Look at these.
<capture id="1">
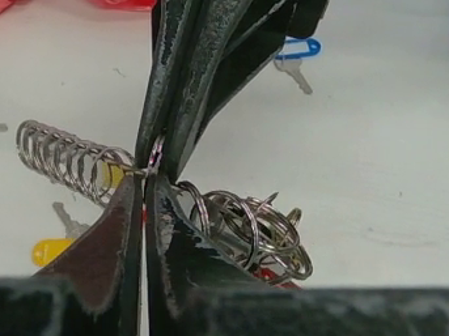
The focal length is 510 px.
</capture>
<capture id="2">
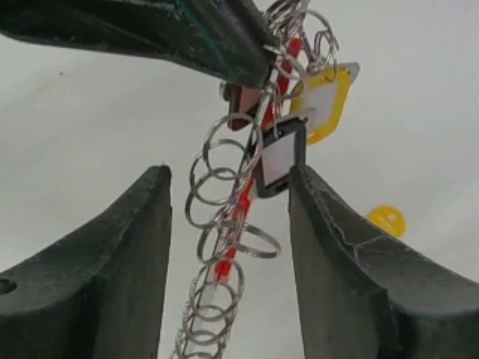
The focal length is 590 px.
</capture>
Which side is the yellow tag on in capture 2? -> Right
